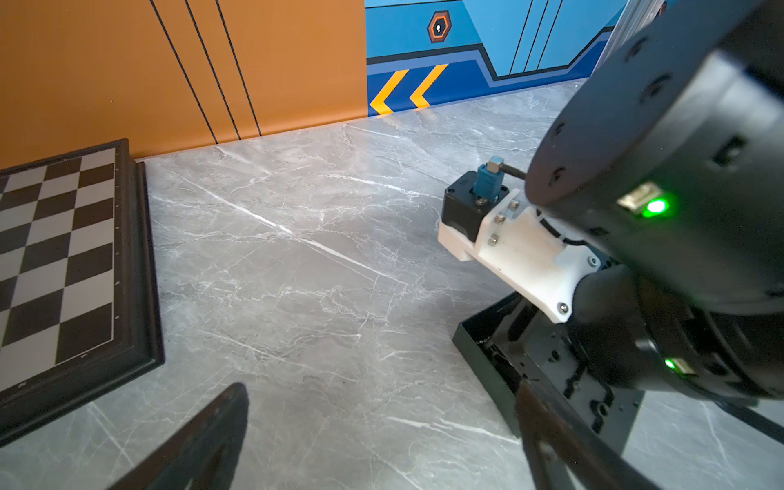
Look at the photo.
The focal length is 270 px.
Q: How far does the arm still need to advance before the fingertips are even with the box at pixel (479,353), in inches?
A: 3.6 inches
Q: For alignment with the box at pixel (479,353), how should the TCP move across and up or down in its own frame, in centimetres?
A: 7.5 centimetres to the right and 8.3 centimetres down
